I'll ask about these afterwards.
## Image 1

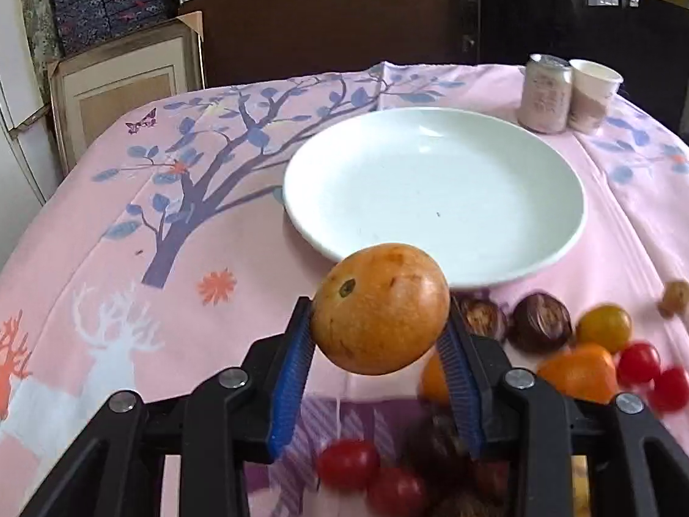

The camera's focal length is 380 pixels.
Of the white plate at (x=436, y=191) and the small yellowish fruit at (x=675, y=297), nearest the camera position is the small yellowish fruit.
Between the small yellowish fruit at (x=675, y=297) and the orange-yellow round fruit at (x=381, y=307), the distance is 249 millimeters.
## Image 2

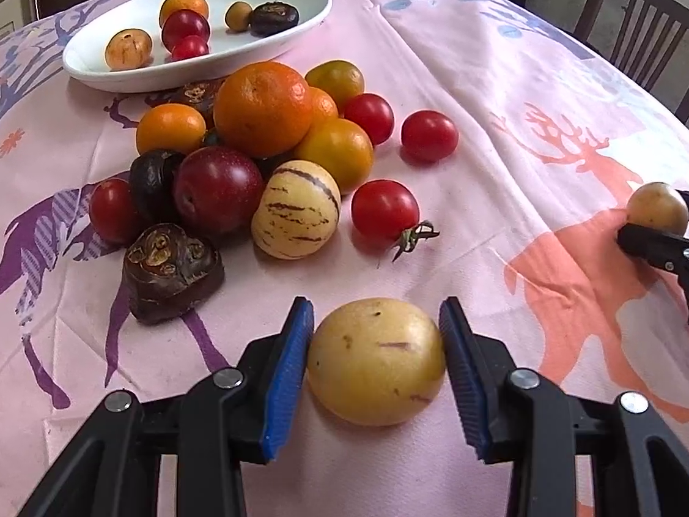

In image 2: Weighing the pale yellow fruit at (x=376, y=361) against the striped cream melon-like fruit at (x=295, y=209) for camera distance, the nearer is the pale yellow fruit.
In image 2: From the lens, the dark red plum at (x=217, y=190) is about 138 millimeters away.
